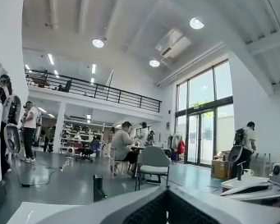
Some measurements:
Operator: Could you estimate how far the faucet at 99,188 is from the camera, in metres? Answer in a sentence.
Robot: The faucet at 99,188 lies at roughly 0.47 metres from the camera.
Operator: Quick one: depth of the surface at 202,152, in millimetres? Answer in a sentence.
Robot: Measured from the camera, the surface at 202,152 is 4201 millimetres away.
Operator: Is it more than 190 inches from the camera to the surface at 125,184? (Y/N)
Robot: N
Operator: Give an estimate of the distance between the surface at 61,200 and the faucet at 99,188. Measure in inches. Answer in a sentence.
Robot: Going straight from the surface at 61,200 to the faucet at 99,188 covers 59 inches.
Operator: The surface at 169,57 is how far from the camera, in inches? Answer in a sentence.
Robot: Along the camera's viewing axis, the surface at 169,57 is 223 inches out.
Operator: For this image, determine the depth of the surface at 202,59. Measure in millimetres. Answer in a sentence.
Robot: Along the camera's viewing axis, the surface at 202,59 is 4636 millimetres out.
